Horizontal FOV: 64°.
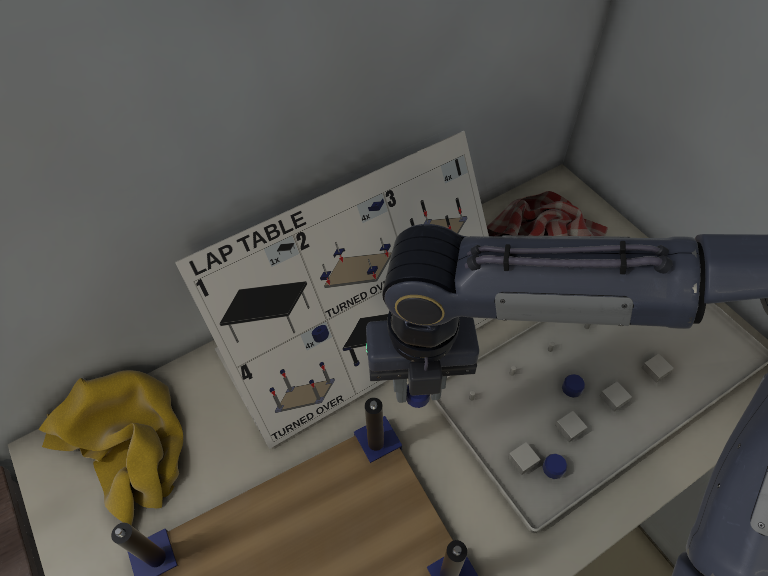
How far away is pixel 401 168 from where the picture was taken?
81.6 centimetres

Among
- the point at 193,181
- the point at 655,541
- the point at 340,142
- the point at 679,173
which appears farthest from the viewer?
the point at 655,541

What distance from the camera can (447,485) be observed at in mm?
826

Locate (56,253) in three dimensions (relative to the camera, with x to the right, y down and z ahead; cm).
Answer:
(-36.9, -3.9, 69.2)

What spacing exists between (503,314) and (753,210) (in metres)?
0.586

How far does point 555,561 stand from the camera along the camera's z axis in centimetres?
76.9

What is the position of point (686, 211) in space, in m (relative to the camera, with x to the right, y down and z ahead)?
(0.483, -0.122, 0.981)

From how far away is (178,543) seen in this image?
77.3 centimetres

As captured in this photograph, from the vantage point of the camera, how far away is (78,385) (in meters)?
0.856

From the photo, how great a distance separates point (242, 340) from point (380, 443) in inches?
8.97

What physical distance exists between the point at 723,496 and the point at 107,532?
718 mm

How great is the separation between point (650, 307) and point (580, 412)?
1.513ft

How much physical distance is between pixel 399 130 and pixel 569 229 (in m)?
0.364

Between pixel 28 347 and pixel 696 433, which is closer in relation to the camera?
pixel 28 347

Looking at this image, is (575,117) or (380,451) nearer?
(380,451)

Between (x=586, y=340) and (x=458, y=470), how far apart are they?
292 mm

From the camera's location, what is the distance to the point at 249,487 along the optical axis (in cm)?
82.9

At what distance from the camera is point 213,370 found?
93.3 cm

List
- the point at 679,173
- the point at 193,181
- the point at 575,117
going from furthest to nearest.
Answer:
1. the point at 575,117
2. the point at 679,173
3. the point at 193,181

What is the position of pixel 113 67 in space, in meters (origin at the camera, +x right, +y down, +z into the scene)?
(-0.256, -0.209, 0.581)

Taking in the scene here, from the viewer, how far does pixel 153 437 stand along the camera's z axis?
83.1 cm

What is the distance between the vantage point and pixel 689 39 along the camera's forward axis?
2.760ft

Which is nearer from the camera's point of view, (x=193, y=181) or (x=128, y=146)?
(x=128, y=146)
